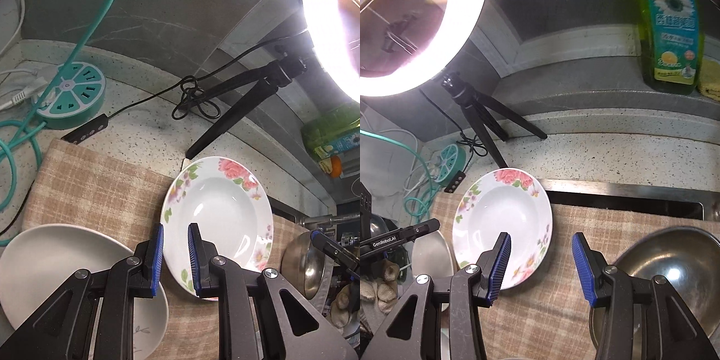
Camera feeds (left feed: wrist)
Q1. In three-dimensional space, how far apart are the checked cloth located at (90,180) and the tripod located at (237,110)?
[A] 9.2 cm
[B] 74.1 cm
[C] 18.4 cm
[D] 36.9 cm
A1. [C] 18.4 cm

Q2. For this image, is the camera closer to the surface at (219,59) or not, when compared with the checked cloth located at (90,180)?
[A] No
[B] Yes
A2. [A] No

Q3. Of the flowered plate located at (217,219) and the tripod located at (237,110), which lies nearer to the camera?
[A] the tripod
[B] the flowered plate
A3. [A] the tripod

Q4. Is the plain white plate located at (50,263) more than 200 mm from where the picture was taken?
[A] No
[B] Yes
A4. [A] No

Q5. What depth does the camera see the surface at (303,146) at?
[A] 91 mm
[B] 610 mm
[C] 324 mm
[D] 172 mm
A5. [C] 324 mm

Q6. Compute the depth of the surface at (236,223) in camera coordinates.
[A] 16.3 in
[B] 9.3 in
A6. [B] 9.3 in

